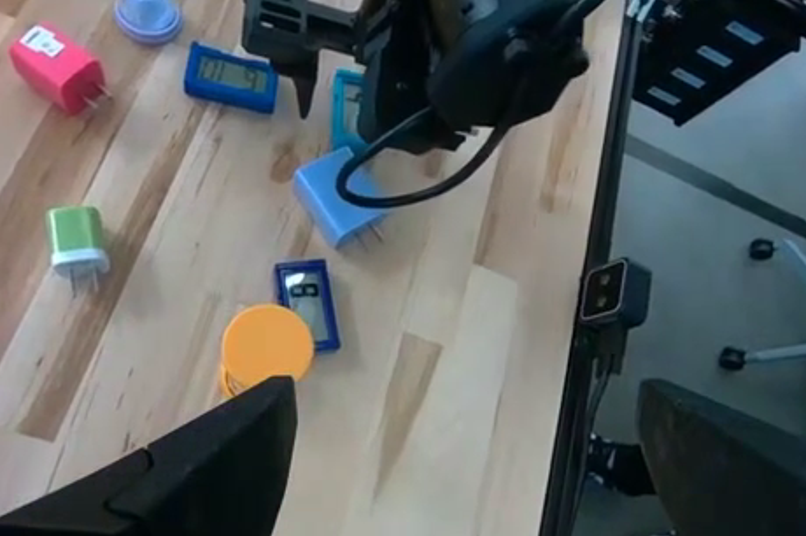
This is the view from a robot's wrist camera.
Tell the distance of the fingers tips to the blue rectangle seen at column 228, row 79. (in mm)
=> 370 millimetres.
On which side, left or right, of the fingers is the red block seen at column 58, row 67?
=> Left.
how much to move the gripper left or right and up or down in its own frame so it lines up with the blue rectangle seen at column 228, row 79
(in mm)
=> Left by 140 millimetres, then up by 72 millimetres.
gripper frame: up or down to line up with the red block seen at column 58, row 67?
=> Up.
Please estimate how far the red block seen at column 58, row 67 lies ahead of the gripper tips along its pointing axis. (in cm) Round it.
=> 28 centimetres.
